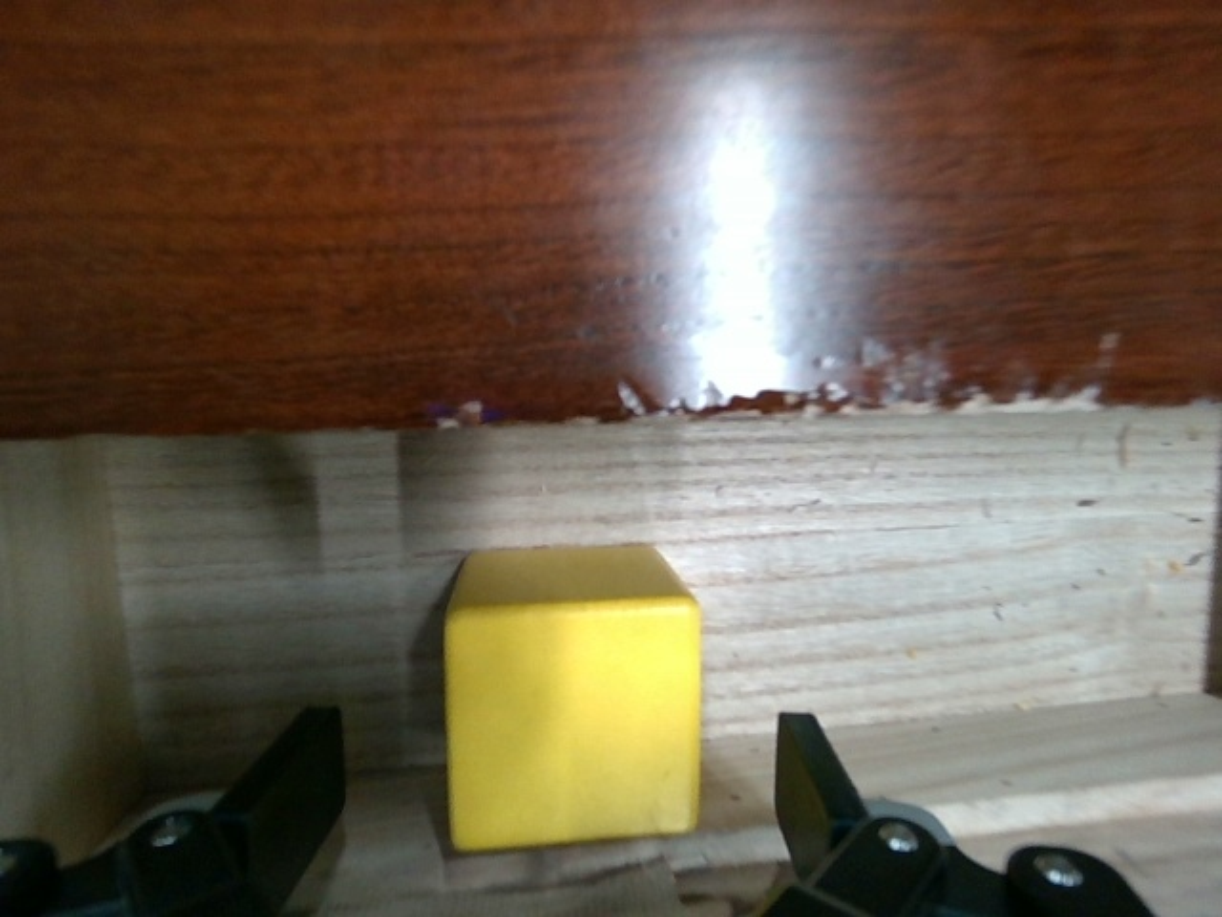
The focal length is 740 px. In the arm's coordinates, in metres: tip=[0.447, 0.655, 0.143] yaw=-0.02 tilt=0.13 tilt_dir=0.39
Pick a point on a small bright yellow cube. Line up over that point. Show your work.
Small bright yellow cube: at (571, 692)
Spot straight below the gripper: (567, 730)
Gap right in the image ≈ 0.000 m
Gap up in the image ≈ 0.013 m
Image right, in the arm's axes = (cos(yaw), sin(yaw)) = (cos(-0.02), sin(-0.02)) = (1.000, -0.020)
Image up, in the arm's axes = (-sin(yaw), cos(yaw)) = (0.020, 1.000)
Move = gap right · image right + gap up · image up = 0.000 · (1.000, -0.020) + 0.013 · (0.020, 1.000) = (0.000, 0.013) m
Goal = tip + move = (0.447, 0.655) + (0.000, 0.013) = (0.447, 0.668) m
Distance to move = √(0.000² + 0.013²) = 0.013 m
Already lined up (within 0.02 m)? 0.013 < 0.02, so yes
